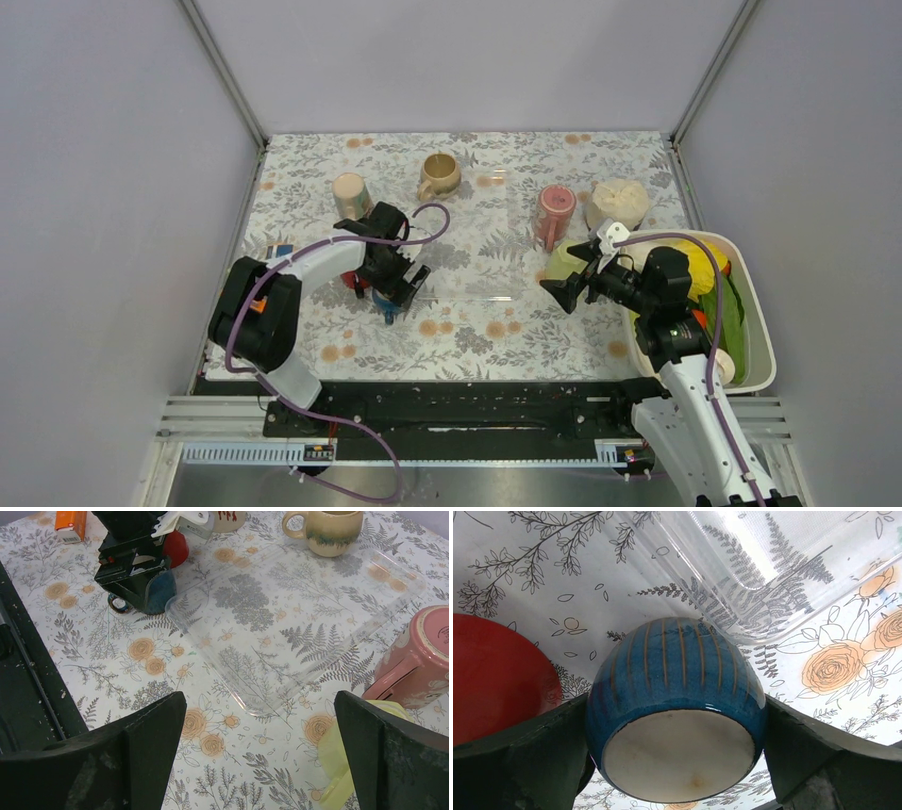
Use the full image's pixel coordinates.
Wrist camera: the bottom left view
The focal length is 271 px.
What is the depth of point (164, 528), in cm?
33.3
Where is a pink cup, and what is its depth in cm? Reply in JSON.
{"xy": [440, 651], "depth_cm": 27.1}
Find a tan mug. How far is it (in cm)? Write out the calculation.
Pixel: (325, 527)
Edges: (285, 534), (359, 534)
Size in pixels = 359 - 285 = 74 px
Physical size ≈ 12.6 cm
Distance from the camera = focal length · physical size / size in pixels = 271 · 12.6 / 74 = 46.1 cm
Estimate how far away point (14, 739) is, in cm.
34.6
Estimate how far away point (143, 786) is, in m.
0.098
